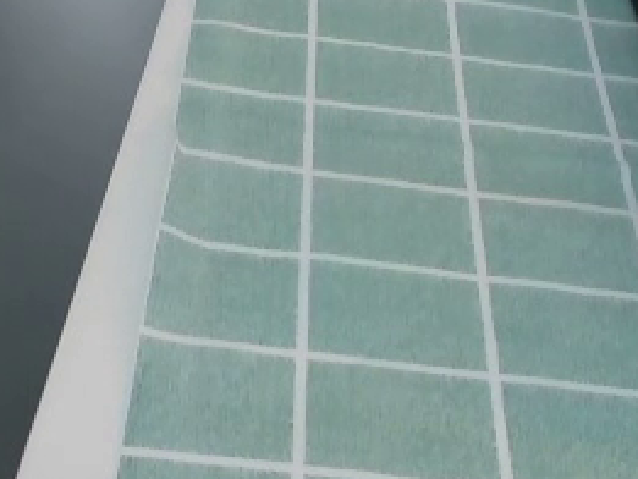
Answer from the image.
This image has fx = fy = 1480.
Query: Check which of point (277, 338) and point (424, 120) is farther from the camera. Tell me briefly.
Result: Looks like point (424, 120).
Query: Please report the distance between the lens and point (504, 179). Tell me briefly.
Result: Estimated at 45.5 cm.
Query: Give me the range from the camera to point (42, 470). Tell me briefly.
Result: It's 32.6 cm away.
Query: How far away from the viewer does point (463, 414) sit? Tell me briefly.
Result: I'd say 36.2 cm.
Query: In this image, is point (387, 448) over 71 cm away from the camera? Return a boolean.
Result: false
